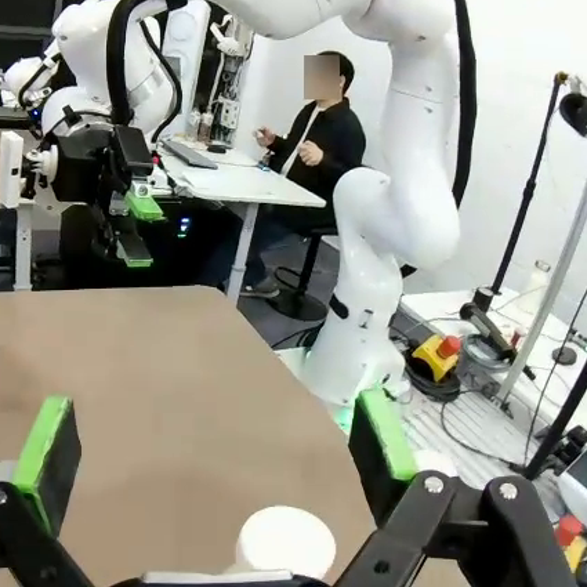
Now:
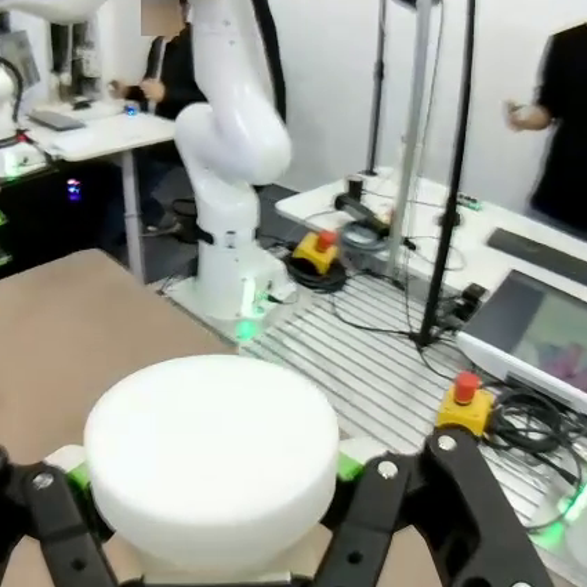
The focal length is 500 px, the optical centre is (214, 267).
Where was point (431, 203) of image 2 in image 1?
[553, 337]
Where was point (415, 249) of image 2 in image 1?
[533, 379]
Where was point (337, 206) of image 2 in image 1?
[463, 315]
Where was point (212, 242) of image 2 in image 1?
[344, 316]
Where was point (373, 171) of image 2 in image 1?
[498, 290]
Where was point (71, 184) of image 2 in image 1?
[184, 222]
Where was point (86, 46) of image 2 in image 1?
[229, 95]
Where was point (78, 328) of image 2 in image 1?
[180, 363]
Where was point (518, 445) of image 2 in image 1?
out of view
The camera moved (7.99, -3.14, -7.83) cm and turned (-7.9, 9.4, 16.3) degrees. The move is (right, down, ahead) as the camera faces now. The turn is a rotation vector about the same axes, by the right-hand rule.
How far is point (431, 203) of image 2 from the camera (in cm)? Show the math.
Match in image 1: (553, 337)
Lens distortion: too large to triangulate
Estimated depth ≈ 137.7 cm
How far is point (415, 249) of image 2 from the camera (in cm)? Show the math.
Match in image 1: (533, 379)
Lens distortion: too large to triangulate
Estimated depth ≈ 110.8 cm
